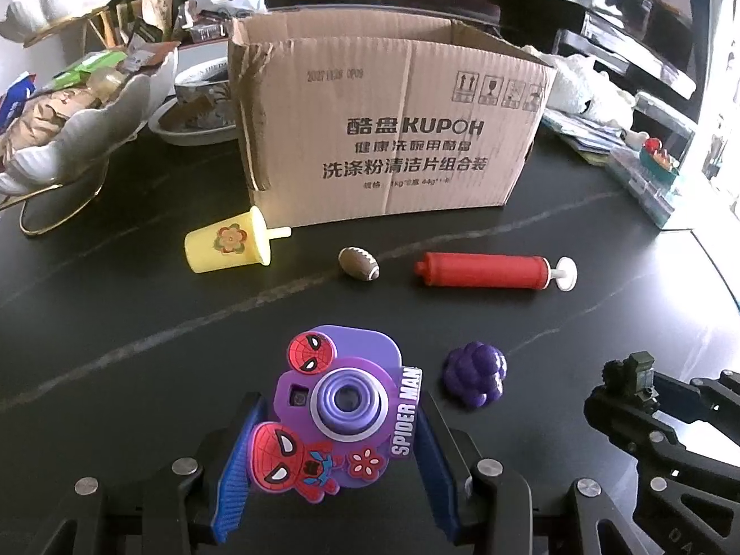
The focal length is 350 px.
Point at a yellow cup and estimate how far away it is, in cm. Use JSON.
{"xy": [237, 241], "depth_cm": 22.2}
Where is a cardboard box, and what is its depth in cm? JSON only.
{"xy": [364, 111], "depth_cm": 19.4}
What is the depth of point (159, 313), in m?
0.226
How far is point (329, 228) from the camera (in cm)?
27.4
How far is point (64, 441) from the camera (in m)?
0.168
